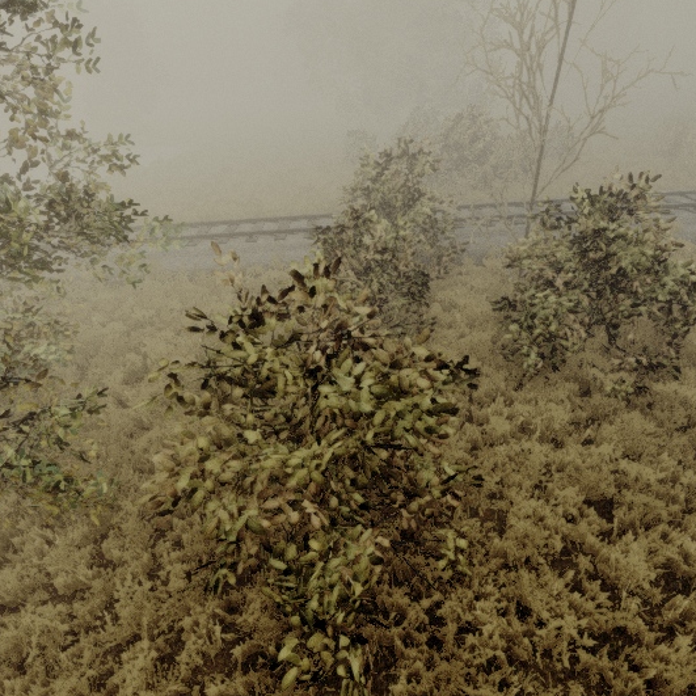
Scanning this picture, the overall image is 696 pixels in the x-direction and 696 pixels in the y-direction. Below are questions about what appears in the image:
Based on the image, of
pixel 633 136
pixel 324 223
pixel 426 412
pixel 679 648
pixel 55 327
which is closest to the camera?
pixel 426 412

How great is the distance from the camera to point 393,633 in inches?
176

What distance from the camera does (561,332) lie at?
7244 millimetres

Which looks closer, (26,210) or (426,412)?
(426,412)

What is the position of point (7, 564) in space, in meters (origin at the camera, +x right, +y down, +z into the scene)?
(-4.61, 2.94, 5.77)

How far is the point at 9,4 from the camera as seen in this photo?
370cm

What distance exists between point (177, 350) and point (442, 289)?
21.5ft

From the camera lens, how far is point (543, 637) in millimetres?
4346

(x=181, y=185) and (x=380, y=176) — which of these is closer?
(x=380, y=176)

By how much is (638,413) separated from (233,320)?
24.2 feet

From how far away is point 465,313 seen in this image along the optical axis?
394 inches

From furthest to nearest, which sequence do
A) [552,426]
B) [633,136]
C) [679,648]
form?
[633,136]
[552,426]
[679,648]

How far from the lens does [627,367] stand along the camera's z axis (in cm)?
743

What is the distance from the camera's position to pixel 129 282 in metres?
6.13

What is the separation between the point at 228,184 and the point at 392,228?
18893mm

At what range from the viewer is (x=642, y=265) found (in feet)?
20.0

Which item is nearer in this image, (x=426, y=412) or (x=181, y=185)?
(x=426, y=412)

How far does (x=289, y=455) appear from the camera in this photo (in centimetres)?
342

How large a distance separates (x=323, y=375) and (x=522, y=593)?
3639 millimetres

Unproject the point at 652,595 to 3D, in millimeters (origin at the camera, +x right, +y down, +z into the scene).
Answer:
(3616, 2947, 4735)

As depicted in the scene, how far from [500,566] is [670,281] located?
209 inches
